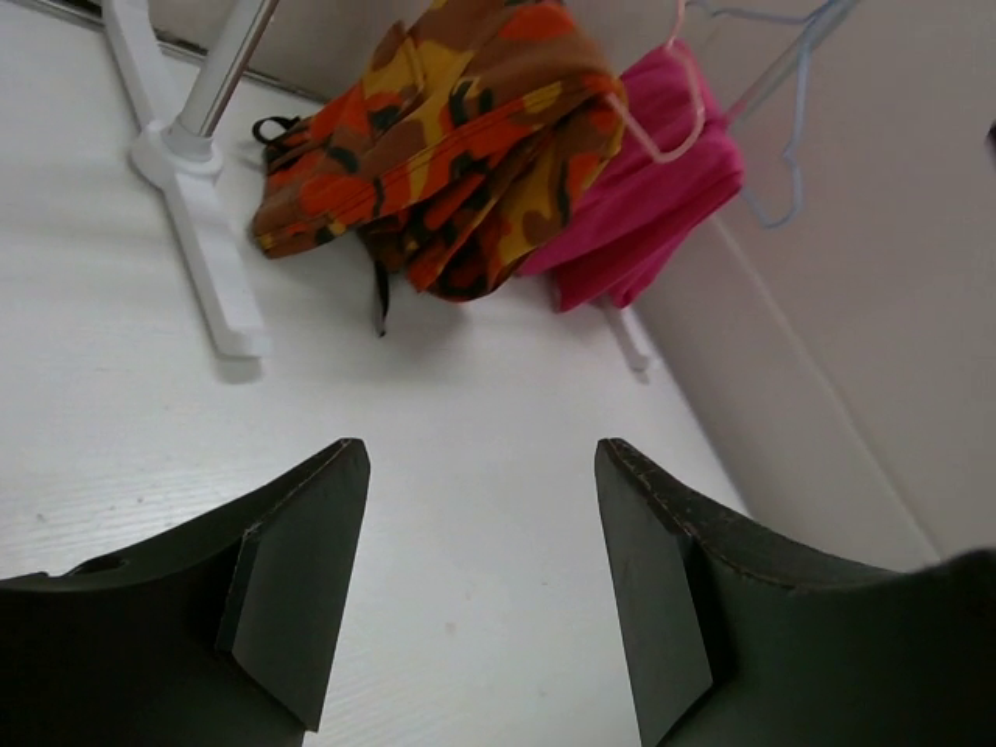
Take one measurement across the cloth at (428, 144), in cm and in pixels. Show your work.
Physical span ~ 21.0 cm
Edge pixels: (362, 74), (529, 252)
Span in pixels = sqrt((529 - 362)**2 + (252 - 74)**2) = 244 px
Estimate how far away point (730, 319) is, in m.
0.814
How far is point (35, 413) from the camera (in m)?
0.317
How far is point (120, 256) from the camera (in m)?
0.399
